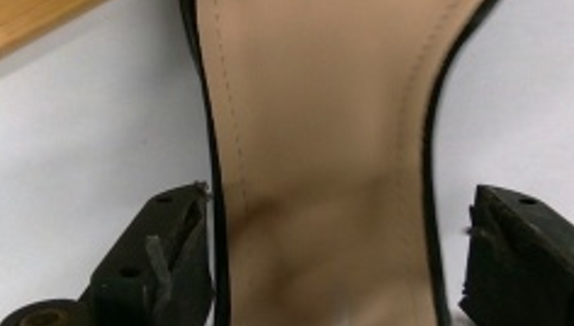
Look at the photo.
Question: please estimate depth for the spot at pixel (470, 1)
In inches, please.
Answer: 5.1 in

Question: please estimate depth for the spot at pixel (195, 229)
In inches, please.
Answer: 3.6 in

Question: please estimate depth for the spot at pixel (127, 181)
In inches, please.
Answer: 5.8 in

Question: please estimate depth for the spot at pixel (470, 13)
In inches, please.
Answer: 5.1 in

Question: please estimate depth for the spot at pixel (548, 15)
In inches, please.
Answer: 5.9 in

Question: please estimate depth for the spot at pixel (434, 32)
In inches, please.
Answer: 4.9 in

